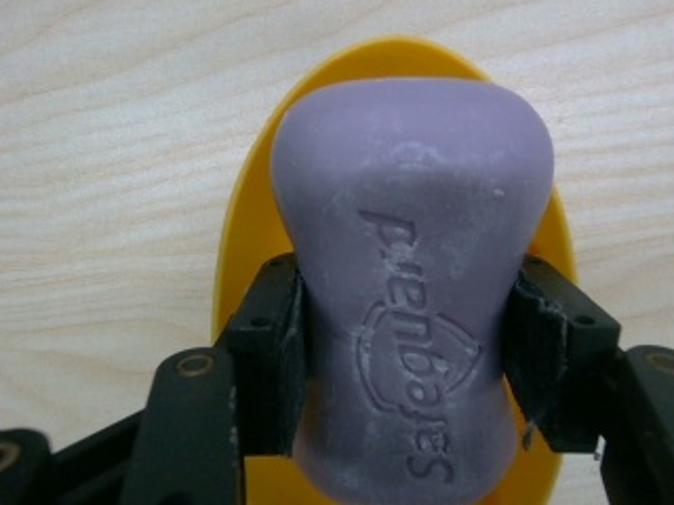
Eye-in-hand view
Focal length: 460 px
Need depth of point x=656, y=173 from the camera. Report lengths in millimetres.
144 millimetres
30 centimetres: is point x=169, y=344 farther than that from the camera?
No
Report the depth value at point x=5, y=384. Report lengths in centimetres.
16.1 centimetres
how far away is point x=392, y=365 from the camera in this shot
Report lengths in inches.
2.9 inches
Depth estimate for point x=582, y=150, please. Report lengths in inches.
5.7 inches
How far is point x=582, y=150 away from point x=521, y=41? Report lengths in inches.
1.6 inches
